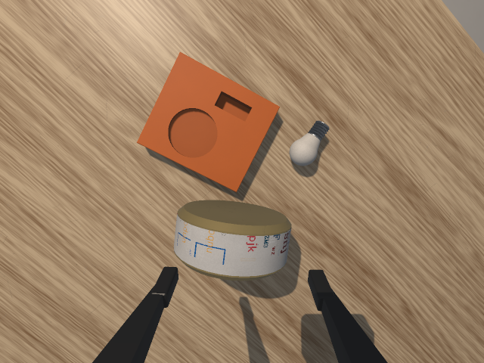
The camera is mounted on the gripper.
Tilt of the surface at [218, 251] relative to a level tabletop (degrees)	15
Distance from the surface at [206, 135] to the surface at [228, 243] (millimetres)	101
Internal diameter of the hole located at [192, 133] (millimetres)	41
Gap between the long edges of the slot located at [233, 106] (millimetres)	13
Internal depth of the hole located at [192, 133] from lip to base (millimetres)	3
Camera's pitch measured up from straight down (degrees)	7
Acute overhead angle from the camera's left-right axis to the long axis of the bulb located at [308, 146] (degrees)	54
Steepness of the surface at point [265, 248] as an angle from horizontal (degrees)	25
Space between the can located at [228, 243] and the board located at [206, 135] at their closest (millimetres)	10
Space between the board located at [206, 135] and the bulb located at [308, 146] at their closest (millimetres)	25
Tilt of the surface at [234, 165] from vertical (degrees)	90
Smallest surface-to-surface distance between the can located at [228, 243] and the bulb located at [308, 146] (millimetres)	45
